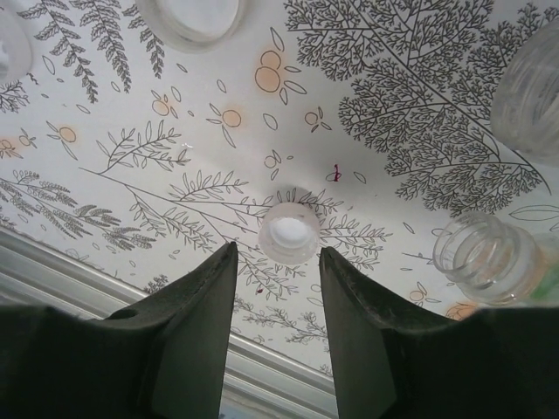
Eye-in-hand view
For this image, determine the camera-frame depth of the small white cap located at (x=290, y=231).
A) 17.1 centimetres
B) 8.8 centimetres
A
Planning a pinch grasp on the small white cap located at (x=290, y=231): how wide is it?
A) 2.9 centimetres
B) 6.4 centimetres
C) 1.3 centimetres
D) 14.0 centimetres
A
